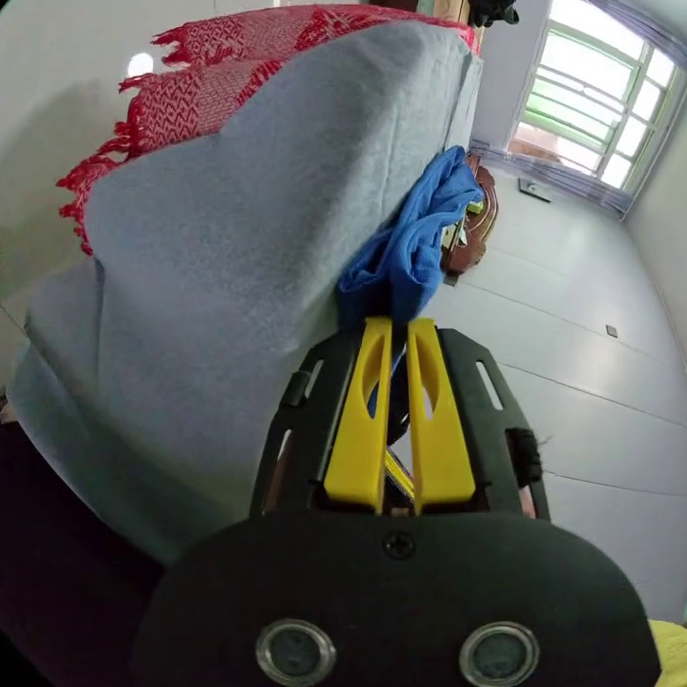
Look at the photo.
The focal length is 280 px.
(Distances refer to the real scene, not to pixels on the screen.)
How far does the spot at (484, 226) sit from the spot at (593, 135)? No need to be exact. Around 2.4 metres.
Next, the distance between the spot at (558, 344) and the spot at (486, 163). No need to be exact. It's about 2.9 metres.
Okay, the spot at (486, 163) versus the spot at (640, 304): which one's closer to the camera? That would be the spot at (640, 304).
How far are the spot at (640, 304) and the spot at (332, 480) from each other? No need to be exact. It's about 3.5 metres.
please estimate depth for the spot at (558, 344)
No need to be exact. 1.6 metres or so.
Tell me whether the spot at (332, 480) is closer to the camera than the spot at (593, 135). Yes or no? Yes
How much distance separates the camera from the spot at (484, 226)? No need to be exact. 2.2 metres from the camera.
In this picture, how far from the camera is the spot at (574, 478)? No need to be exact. Approximately 1.2 metres.
